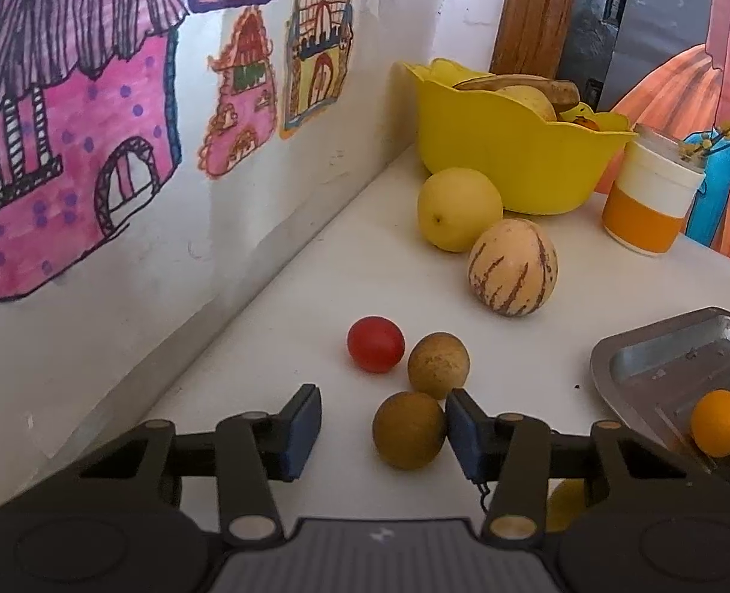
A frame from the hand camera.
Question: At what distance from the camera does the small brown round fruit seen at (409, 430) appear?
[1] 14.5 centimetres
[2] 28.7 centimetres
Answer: 1

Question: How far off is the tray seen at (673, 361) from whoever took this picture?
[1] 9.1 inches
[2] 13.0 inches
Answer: 1

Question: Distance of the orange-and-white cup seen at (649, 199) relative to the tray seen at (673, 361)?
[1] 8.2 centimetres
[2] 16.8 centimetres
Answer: 2

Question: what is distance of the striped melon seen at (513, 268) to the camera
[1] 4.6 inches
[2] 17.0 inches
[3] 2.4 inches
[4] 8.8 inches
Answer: 4

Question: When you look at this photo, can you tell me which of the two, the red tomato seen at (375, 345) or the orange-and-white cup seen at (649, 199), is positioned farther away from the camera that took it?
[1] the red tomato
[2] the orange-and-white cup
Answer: 2

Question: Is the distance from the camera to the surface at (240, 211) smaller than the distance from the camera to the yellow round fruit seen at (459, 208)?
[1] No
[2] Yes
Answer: 2

